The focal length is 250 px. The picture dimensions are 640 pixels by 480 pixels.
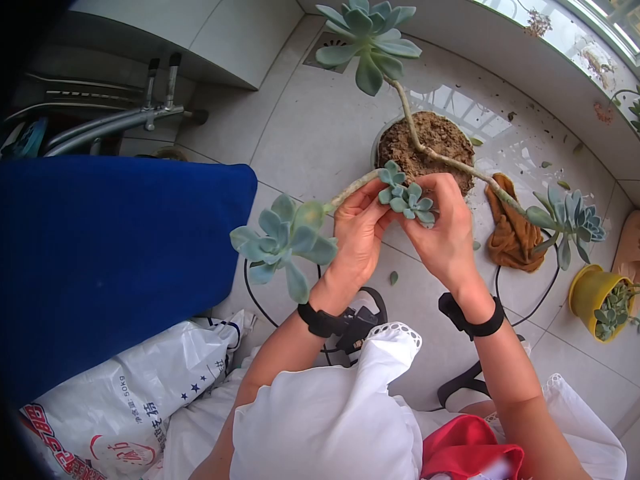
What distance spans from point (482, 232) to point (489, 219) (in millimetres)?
29

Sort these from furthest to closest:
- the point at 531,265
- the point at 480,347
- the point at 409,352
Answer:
1. the point at 531,265
2. the point at 480,347
3. the point at 409,352

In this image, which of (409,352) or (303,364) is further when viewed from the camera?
(303,364)

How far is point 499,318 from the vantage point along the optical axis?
0.768ft

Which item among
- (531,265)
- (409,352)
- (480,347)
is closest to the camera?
(409,352)

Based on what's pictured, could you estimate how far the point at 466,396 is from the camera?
38.3cm

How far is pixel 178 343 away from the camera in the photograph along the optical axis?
0.430 m

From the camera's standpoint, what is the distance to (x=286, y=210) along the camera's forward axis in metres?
0.214

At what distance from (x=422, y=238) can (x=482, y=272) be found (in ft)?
0.844

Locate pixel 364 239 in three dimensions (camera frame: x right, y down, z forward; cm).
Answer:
(5.3, -0.1, 29.3)

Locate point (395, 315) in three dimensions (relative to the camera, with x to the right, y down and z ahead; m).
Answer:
(0.153, 0.156, 0.476)

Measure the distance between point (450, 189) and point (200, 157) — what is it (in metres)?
0.583

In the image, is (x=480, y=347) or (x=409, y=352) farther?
(x=480, y=347)

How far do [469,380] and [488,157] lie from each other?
1.573 m

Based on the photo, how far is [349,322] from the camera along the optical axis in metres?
0.322

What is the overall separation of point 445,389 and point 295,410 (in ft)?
1.690

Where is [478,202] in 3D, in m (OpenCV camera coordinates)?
(0.292, -0.073, 0.390)

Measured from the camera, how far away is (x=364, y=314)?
12.77 inches

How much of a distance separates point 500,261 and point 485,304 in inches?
8.14

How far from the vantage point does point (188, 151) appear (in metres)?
0.571

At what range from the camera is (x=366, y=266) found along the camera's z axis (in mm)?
308

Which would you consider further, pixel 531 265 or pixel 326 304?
pixel 531 265

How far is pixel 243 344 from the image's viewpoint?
0.611 meters
